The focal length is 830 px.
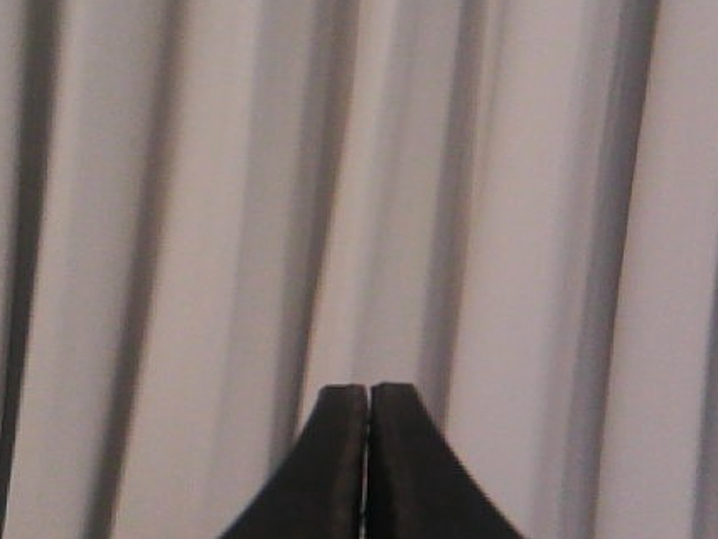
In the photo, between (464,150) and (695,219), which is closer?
(695,219)

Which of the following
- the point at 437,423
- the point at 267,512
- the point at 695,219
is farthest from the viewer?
the point at 437,423

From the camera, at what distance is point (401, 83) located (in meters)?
0.654

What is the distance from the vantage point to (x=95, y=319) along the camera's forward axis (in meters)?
0.662

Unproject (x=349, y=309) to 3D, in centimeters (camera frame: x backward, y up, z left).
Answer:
(-64.4, -3.1, 0.7)

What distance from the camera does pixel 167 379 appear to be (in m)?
0.656

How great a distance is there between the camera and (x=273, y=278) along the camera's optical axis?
0.669 m

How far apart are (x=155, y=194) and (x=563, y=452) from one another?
39.6 centimetres

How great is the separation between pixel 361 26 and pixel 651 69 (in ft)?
0.756

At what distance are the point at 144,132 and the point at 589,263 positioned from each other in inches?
14.91

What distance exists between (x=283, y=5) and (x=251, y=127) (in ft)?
0.325

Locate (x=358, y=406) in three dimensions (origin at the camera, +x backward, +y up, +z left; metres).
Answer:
(-0.105, -0.017, 0.000)

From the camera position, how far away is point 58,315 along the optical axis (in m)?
0.649

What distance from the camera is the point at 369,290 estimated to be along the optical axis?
656 millimetres

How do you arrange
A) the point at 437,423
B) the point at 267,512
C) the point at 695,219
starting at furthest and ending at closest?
1. the point at 437,423
2. the point at 695,219
3. the point at 267,512

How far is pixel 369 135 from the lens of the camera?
641 millimetres

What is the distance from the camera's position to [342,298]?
646 mm

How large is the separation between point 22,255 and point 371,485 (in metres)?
0.653

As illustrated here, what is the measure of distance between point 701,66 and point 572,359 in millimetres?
248

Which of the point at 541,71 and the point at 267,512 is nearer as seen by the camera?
the point at 267,512

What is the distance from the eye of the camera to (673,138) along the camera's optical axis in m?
0.634

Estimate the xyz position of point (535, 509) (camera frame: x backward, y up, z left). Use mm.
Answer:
(-656, -187, -138)
